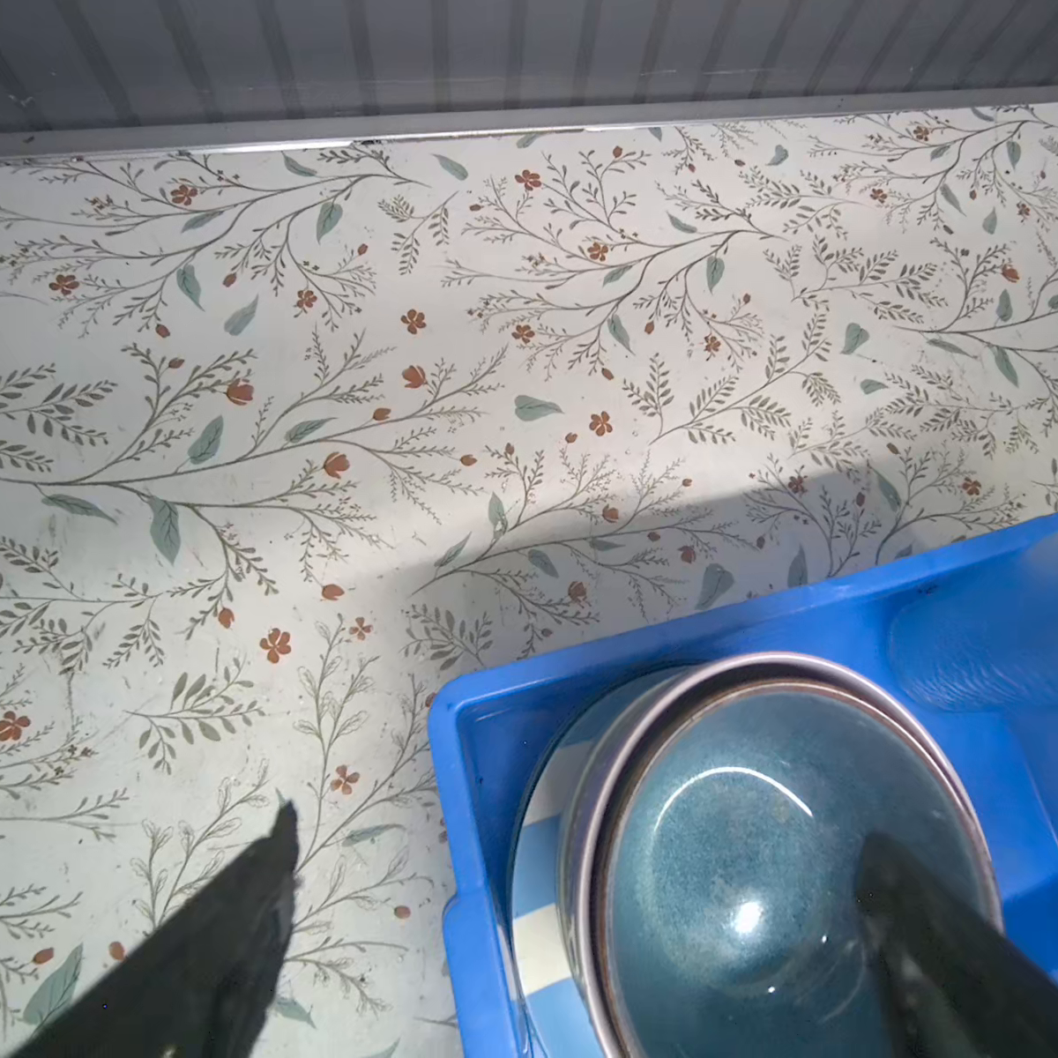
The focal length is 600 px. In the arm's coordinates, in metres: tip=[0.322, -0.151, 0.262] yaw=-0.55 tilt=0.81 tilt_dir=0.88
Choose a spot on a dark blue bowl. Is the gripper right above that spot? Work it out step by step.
Dark blue bowl: at (728, 871)
Where the gripper would land: (496, 789)
Gap right in the image: about 0.092 m
Gap up in the image: about -0.027 m
Image right, in the arm's axes = (cos(yaw), sin(yaw)) = (cos(-0.55), sin(-0.55)) = (0.853, -0.523)
Image up, in the arm's axes = (-sin(yaw), cos(yaw)) = (0.523, 0.853)
Move = gap right * image right + gap up * image up = 0.092 * (0.853, -0.523) + (-0.027) * (0.523, 0.853) = (0.064, -0.071) m
Target = tip + move = (0.322, -0.151) + (0.064, -0.071) = (0.386, -0.222) m
Distance to move = sqrt(0.064^2 + (-0.071)^2) = 0.096 m
Lined up (within 0.02 m)? 0.096 >= 0.02, so no
